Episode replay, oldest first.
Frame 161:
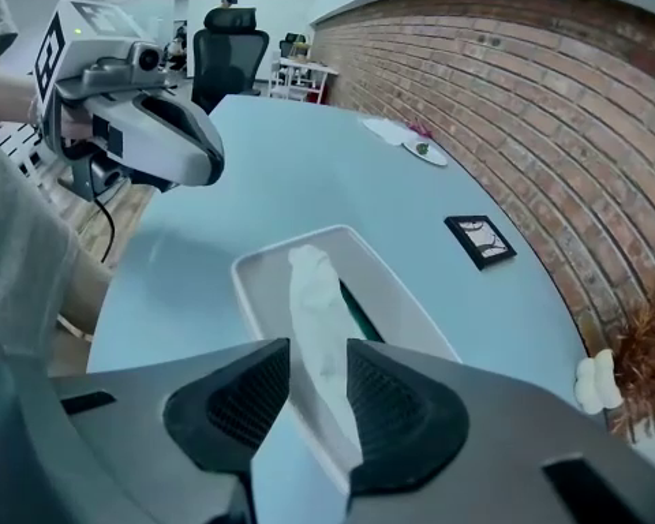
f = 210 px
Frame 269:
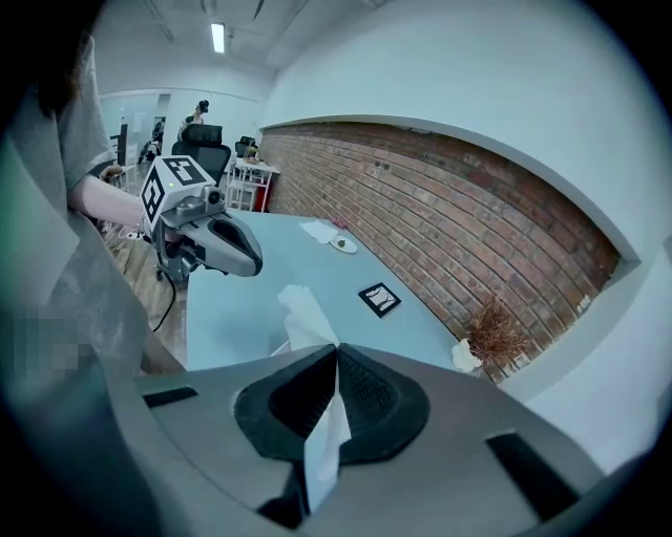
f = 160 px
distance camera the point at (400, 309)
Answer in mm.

566

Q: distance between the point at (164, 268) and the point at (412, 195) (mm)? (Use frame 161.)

423

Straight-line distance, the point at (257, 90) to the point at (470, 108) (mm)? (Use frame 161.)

1065

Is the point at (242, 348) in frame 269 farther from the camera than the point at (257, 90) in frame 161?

No

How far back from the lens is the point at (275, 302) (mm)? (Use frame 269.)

396

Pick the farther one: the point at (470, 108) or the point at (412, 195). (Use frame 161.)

point at (470, 108)

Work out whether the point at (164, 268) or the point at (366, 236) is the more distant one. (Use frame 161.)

point at (366, 236)

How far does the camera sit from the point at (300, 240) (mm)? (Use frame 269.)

689

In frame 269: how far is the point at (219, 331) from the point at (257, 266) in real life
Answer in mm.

226

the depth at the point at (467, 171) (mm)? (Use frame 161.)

590

